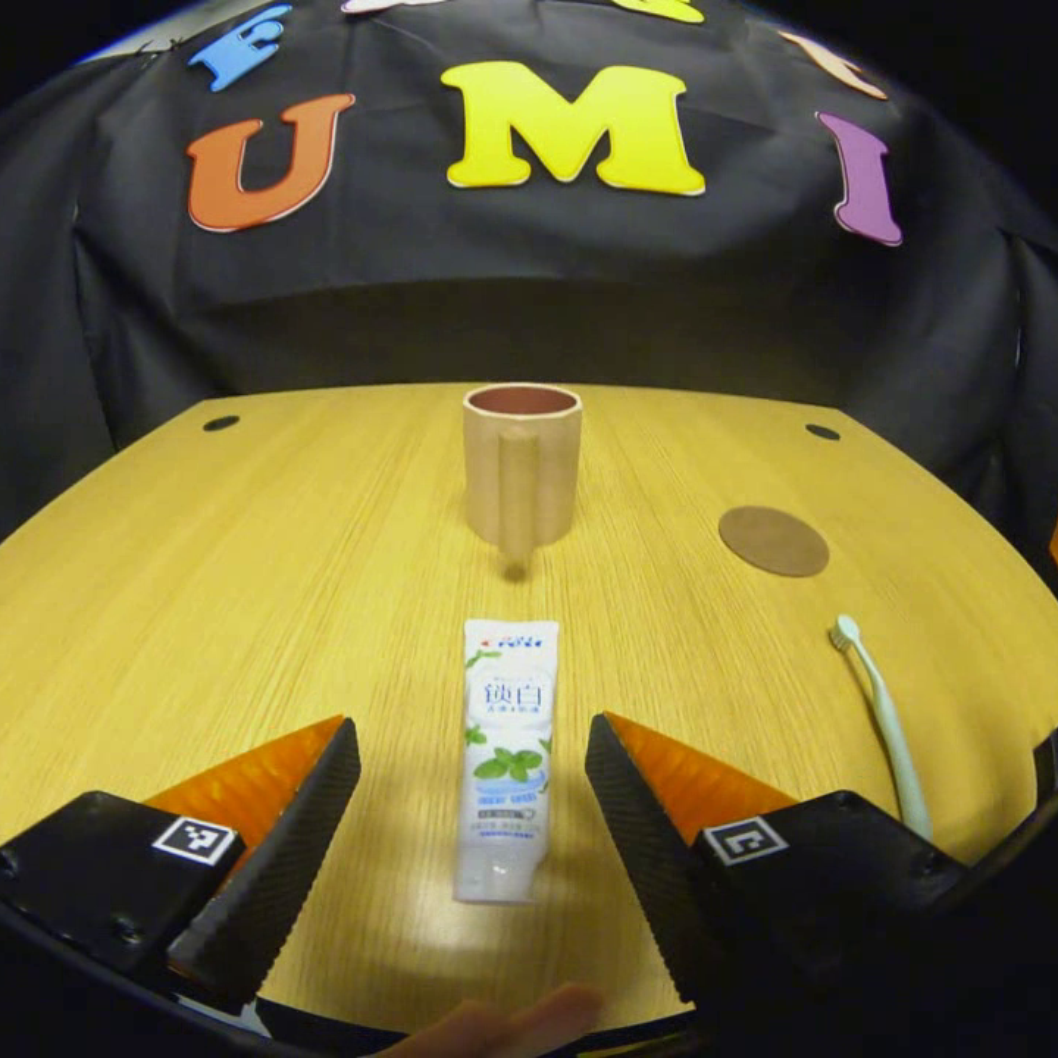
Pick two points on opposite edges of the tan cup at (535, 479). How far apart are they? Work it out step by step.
Physical span ≈ 6.8 cm
Edges: (466, 479), (578, 479)
Span in pixels = 578 − 466 = 112 px
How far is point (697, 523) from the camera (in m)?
0.321
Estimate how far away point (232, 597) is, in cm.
26.3
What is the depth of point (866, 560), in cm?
27.3
